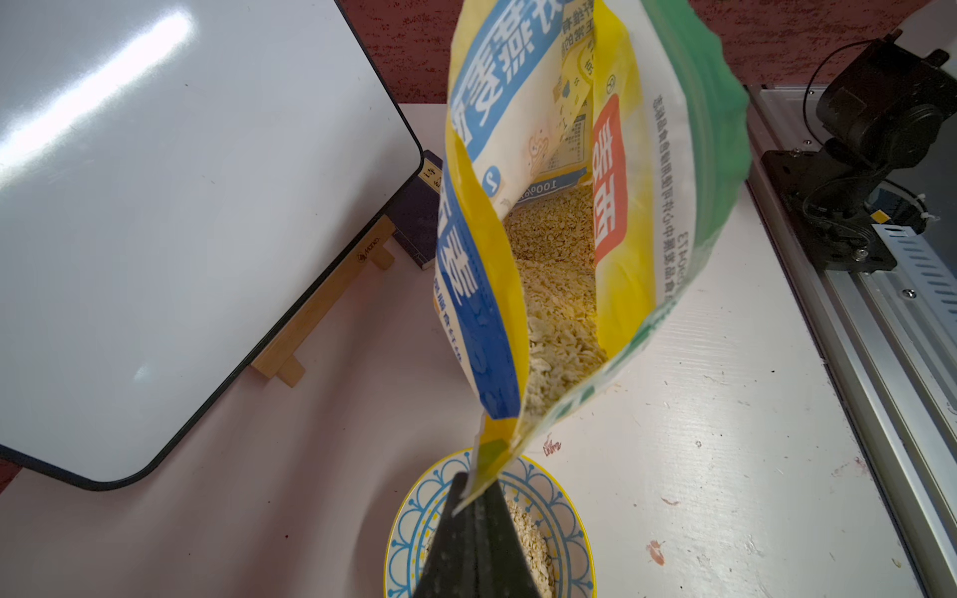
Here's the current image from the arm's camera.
Q: The wooden easel — how far ahead of the fingertips along the approach axis?
Options: 17.2 cm | 34.2 cm | 8.6 cm
A: 17.2 cm
Q: In the wrist-mounted camera's frame, is an up or a down shift needed to point at the blue-patterned bowl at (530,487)?
Options: down | up
A: down
Q: What is the projected distance from the fingertips to the blue-patterned bowl along the approach direction?
Options: 2.1 cm | 8.7 cm | 4.3 cm | 1.0 cm
A: 8.7 cm
Q: In which direction and by how much should the end effector translate sideways to align with the blue-patterned bowl?
Options: left 3.7 cm | right 3.7 cm
A: right 3.7 cm
Q: State the lateral offset of the wooden easel with respect to the gripper tips.
Options: right 17.3 cm | left 17.3 cm
A: left 17.3 cm
